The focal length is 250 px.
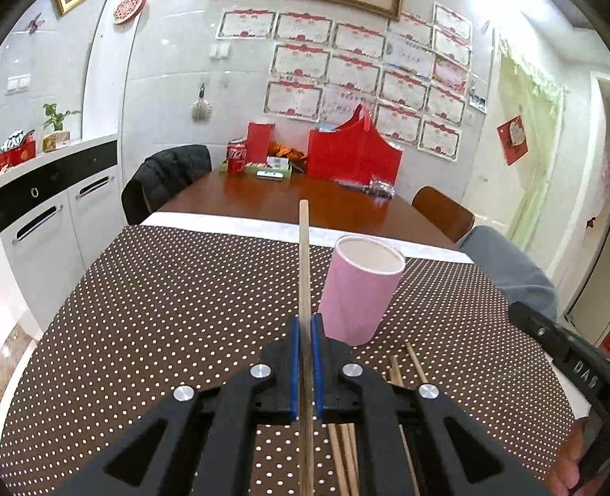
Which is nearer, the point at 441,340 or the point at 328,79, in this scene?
the point at 441,340

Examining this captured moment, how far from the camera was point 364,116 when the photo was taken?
0.89 meters

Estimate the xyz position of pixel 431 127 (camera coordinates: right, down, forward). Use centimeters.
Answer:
(68.4, -65.9, 110.0)

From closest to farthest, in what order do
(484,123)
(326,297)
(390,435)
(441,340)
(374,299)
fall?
(390,435) < (374,299) < (326,297) < (441,340) < (484,123)

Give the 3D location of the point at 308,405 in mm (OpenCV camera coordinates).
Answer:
(2, 70, 95)

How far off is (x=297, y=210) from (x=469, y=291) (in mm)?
453

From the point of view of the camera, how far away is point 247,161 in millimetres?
1017

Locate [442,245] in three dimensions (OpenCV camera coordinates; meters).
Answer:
(0.391, -0.011, 0.625)

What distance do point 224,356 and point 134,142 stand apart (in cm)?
137.0

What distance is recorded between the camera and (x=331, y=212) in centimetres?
66.7

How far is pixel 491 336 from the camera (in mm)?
309

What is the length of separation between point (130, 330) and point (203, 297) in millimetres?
108

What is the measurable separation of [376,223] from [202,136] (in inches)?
37.81

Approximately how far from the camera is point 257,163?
1.02 meters

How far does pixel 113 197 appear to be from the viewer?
1076 mm

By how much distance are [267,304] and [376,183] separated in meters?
0.85

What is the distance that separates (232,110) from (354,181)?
676mm

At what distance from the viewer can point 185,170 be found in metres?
0.78

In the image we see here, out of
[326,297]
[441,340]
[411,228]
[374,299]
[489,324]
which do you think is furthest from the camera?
[411,228]

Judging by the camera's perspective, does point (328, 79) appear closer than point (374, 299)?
No

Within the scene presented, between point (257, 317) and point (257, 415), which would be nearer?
point (257, 415)

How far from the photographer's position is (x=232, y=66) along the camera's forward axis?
917 mm

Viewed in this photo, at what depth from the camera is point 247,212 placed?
570mm
